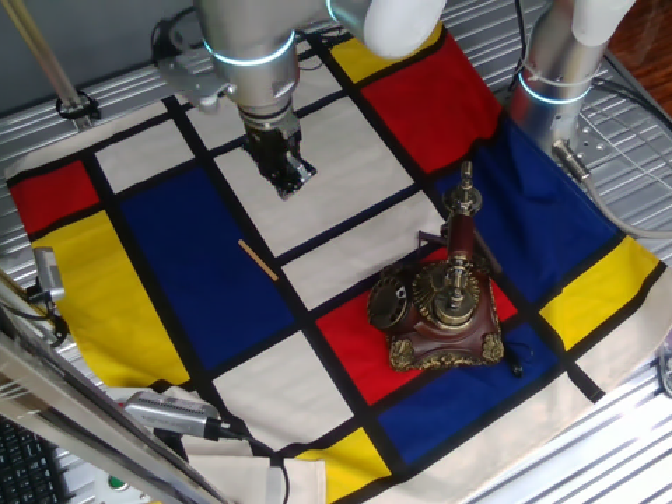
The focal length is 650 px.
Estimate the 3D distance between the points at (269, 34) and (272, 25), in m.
0.01
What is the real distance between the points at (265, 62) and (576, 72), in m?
0.54
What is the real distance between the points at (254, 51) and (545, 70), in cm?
52.9
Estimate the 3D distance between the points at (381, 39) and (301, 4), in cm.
9.6
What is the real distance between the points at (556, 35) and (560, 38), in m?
0.008
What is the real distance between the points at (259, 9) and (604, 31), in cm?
54.7
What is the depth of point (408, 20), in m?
0.64
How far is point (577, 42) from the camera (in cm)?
96.1
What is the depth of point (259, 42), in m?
0.68
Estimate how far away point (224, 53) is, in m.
0.69
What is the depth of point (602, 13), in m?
0.90
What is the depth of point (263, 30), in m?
0.67
